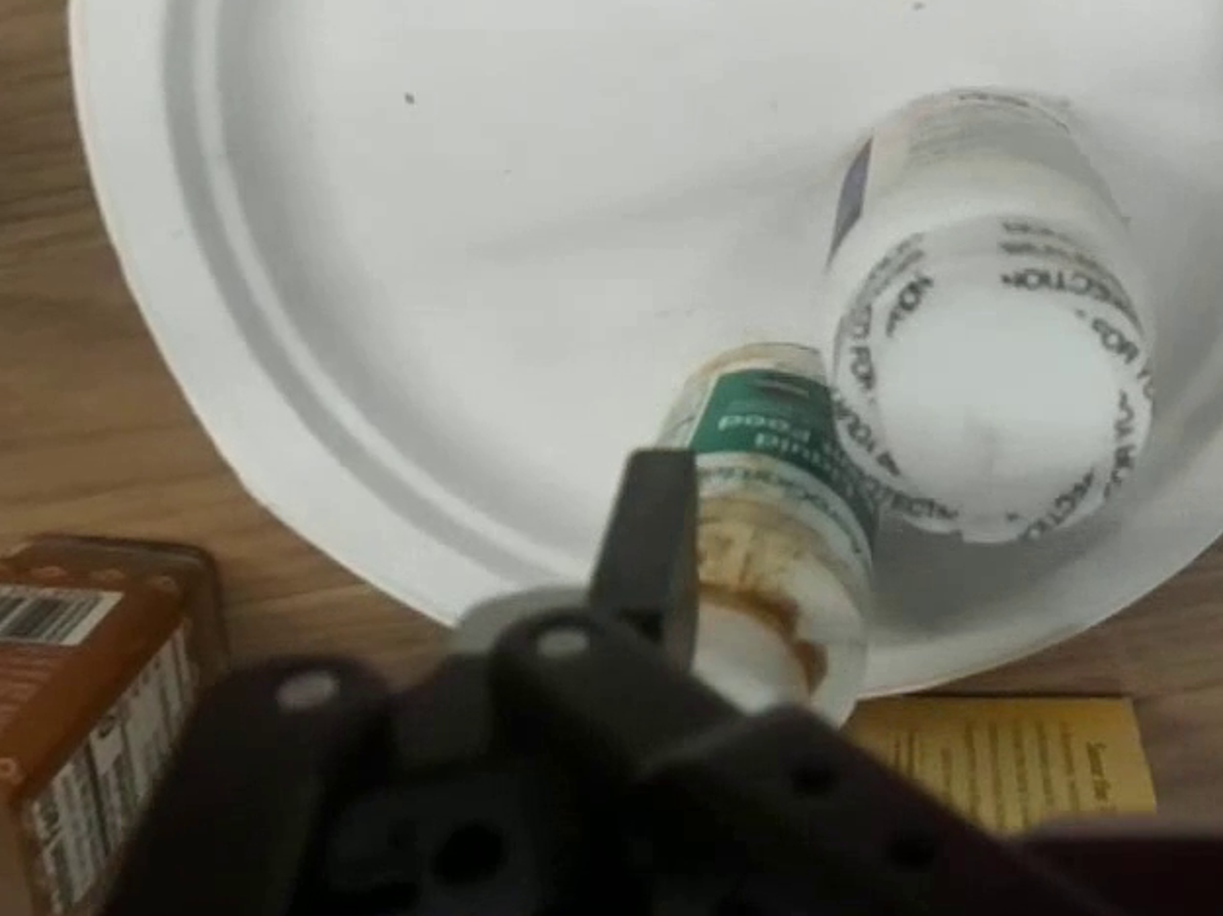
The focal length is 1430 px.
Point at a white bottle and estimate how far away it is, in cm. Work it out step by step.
Position in the image: (987, 356)
Edges: (831, 320), (1142, 311)
Size in pixels = sqrt((1142 - 831)^2 + (320 - 311)^2) = 311 px
Real size: about 3.9 cm
Distance from the camera = focal length * real size / size in pixels = 1430 * 3.9 / 311 = 17.9 cm
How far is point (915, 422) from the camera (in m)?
0.18
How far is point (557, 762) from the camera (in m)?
0.11
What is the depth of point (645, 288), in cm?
26.4
